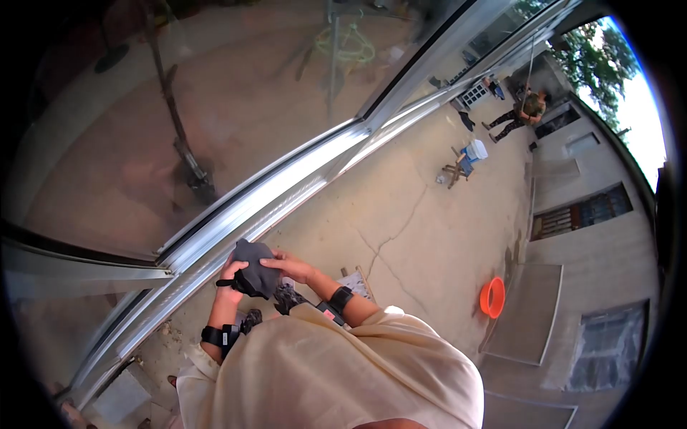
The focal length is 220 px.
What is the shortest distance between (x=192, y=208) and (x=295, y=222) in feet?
2.215

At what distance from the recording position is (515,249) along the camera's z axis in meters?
2.880

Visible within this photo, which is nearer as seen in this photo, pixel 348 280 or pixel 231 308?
pixel 231 308

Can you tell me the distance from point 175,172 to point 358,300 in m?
1.027

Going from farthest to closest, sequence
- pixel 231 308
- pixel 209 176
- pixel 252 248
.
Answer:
pixel 209 176 → pixel 252 248 → pixel 231 308

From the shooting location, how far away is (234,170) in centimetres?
140.8

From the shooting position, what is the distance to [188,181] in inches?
38.14

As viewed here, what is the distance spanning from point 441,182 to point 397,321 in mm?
2156

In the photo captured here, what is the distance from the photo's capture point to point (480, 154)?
2320 mm

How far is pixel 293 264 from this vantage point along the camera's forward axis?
1.574ft

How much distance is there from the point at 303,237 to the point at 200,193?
71.3 cm

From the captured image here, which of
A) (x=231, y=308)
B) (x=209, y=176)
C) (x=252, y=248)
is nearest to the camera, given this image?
(x=231, y=308)

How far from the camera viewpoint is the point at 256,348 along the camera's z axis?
0.275 m

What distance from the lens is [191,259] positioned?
518 millimetres

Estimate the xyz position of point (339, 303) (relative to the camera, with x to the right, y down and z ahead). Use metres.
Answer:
(0.007, 0.189, 0.454)

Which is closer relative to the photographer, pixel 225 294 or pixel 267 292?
pixel 225 294

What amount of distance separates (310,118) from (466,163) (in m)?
1.681

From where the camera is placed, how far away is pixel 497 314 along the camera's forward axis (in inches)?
85.85

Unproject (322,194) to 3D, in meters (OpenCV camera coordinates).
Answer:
(-0.093, -0.154, 1.528)

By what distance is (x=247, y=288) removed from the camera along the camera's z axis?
1.455ft

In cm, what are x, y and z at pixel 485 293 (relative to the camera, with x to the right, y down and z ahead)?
(172.0, 88.3, 200.0)

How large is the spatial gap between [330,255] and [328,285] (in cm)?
96.9

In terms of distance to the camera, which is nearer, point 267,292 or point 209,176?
point 267,292
